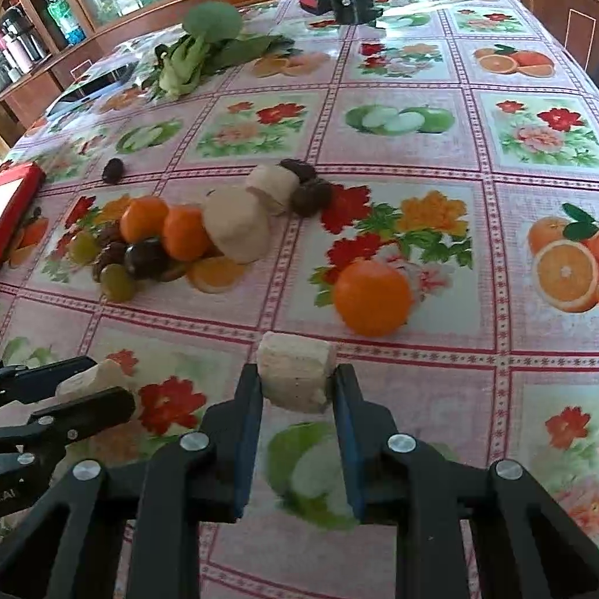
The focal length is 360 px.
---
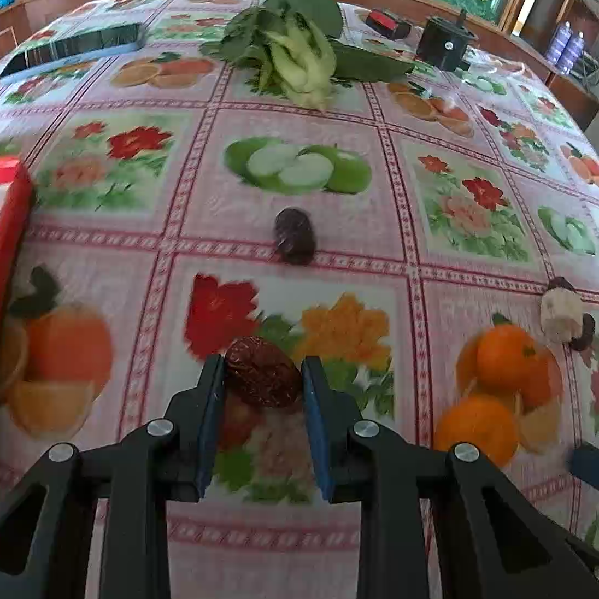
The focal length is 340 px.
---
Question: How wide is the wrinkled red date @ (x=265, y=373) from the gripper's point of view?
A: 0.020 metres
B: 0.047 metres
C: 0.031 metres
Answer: C

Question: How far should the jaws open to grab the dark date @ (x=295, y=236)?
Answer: 0.019 metres

